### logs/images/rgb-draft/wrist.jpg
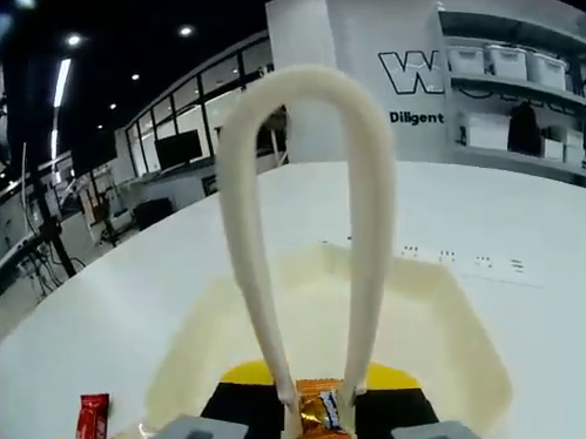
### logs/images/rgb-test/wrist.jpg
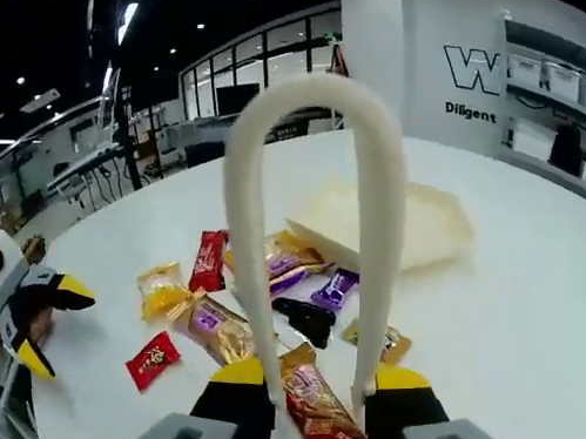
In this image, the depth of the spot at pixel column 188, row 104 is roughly five thousand eighty-eight millimetres.
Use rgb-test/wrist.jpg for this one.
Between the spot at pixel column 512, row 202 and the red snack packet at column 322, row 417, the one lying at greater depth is the spot at pixel column 512, row 202.
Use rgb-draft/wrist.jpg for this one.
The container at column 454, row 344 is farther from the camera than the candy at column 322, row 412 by twenty-six millimetres.
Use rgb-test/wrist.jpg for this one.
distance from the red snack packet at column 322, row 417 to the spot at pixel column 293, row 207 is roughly two hundred eighty-seven millimetres
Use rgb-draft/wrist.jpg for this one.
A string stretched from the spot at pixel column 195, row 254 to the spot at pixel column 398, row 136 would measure two thousand three hundred nine millimetres.
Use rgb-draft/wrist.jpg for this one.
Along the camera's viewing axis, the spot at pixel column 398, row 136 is two thousand one hundred fifty-six millimetres out.
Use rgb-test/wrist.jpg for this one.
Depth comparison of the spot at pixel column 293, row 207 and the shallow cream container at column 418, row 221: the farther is the spot at pixel column 293, row 207.
